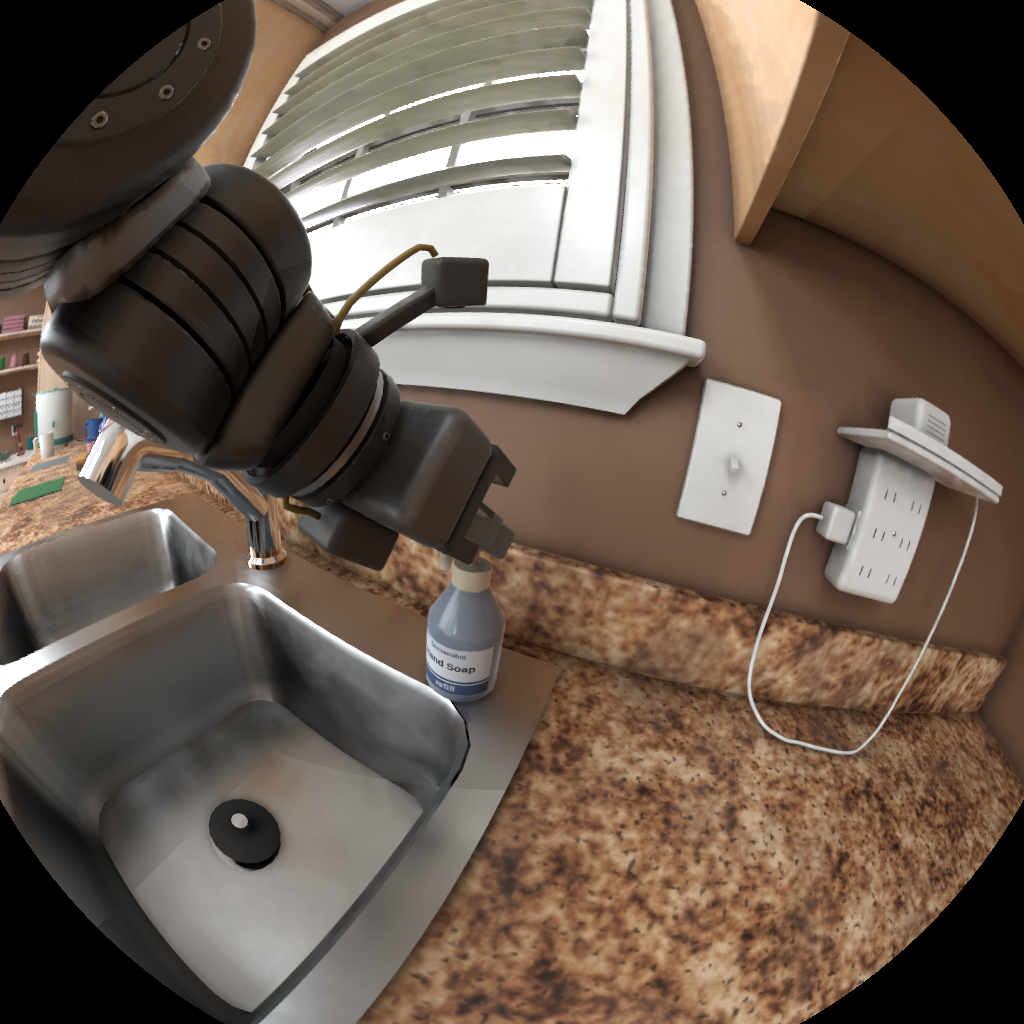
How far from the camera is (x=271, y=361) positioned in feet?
0.291

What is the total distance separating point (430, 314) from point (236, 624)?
424 millimetres

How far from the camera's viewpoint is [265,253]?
0.198ft

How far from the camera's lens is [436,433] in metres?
0.113

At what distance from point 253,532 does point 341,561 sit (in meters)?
0.125

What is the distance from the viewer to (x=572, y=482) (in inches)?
12.51

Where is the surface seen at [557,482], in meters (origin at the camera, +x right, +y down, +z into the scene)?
(0.042, -0.027, 0.323)

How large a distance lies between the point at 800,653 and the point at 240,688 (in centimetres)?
67.0

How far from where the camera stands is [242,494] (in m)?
0.302

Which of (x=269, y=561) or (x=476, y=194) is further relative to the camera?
(x=269, y=561)

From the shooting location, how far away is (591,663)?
33.2cm

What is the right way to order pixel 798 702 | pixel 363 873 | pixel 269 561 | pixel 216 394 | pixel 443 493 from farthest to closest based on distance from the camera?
pixel 269 561 → pixel 798 702 → pixel 363 873 → pixel 443 493 → pixel 216 394

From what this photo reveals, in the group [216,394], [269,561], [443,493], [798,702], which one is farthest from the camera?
[269,561]

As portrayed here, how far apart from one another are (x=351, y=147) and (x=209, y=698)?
2.608ft

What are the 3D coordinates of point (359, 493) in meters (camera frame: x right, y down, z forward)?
(-0.054, -0.007, 0.117)

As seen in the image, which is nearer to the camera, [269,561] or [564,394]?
[564,394]

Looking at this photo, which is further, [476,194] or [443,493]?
[476,194]

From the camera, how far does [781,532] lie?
0.256m

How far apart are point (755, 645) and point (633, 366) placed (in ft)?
0.866

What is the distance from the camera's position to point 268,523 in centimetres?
36.9

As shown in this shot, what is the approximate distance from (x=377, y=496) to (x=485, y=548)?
0.099 metres

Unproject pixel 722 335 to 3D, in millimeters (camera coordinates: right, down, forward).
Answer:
(179, -150, 238)

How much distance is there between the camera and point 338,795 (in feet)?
0.888
